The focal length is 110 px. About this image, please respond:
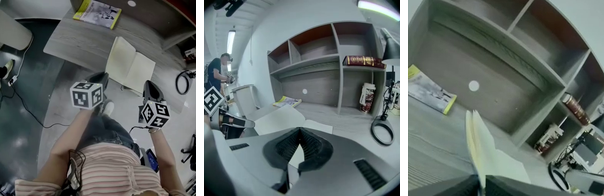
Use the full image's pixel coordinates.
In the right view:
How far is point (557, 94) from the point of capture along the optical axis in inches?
18.44

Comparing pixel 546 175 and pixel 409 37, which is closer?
pixel 409 37

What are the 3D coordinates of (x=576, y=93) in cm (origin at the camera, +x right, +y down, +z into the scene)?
(42.1, -3.8, 64.3)

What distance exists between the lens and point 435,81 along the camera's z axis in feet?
1.49

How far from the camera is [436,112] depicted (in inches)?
12.07

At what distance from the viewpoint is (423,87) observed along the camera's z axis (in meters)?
0.36

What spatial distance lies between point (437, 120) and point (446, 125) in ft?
0.10

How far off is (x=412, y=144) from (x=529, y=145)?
2.003ft

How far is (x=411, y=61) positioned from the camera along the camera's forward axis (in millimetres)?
377

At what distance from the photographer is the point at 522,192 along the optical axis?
0.06m

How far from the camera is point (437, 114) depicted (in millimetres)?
299

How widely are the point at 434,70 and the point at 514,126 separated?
48.9cm

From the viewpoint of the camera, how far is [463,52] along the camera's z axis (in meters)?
0.46

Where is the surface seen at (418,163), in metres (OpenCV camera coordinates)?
(-0.142, 0.104, 0.127)

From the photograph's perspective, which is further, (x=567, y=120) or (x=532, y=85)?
(x=567, y=120)

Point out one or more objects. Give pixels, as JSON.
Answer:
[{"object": "notebook", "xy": [474, 138]}]

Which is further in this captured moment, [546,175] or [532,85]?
[532,85]

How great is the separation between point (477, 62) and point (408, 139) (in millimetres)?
412
